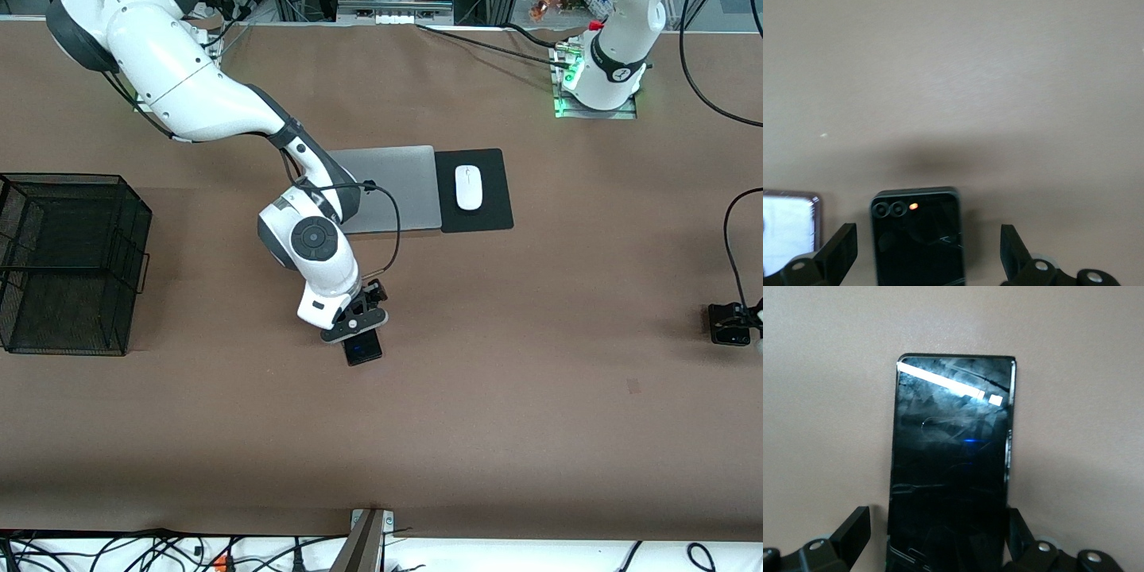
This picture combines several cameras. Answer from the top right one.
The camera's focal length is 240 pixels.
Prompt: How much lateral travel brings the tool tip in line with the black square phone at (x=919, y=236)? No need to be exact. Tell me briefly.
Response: From here, 10 millimeters left.

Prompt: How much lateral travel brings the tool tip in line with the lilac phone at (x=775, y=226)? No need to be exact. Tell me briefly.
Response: From here, 124 millimeters left.

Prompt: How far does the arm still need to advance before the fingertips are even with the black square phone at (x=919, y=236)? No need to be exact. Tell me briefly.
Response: About 24 millimeters, forward only.

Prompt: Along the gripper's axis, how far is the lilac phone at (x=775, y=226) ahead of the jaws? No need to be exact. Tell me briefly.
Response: Estimated 26 millimeters.

